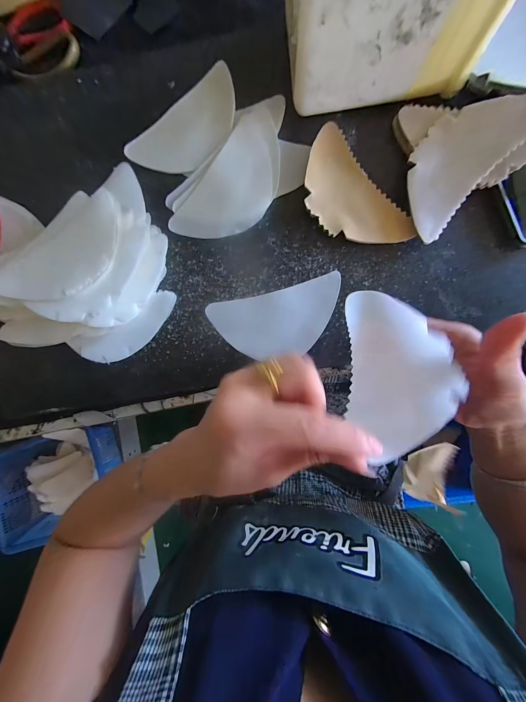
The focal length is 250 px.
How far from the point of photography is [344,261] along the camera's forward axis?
10.55 inches

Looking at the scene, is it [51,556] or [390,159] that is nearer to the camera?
[51,556]

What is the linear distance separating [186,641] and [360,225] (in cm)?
36.0

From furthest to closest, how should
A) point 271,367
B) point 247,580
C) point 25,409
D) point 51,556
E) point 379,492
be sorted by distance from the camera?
point 379,492, point 25,409, point 51,556, point 247,580, point 271,367

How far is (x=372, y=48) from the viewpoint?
0.211 meters

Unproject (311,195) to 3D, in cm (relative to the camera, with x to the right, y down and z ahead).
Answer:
(5.2, -16.6, 26.1)

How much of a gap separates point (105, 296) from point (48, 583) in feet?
0.804

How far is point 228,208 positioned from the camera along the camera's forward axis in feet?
0.899

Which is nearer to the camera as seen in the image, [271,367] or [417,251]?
[271,367]

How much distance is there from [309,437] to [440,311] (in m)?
0.232

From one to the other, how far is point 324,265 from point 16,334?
0.345 meters

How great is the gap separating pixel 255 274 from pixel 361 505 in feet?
0.927

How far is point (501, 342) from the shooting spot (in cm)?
13.8

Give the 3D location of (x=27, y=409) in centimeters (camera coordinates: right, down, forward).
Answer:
(-26.9, 6.7, 28.1)

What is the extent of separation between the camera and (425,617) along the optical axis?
160 mm

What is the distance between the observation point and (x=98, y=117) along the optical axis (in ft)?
0.967

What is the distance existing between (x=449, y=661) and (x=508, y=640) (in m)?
0.047

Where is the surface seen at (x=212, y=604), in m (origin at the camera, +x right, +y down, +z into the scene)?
(-0.033, 0.165, 0.160)

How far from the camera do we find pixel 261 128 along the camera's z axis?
0.891ft

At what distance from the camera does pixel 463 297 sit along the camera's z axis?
0.851ft

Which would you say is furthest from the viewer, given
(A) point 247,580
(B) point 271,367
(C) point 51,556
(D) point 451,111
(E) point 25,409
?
(E) point 25,409

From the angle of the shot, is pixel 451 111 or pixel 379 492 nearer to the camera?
pixel 451 111

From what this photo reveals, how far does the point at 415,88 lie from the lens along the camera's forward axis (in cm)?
25.0
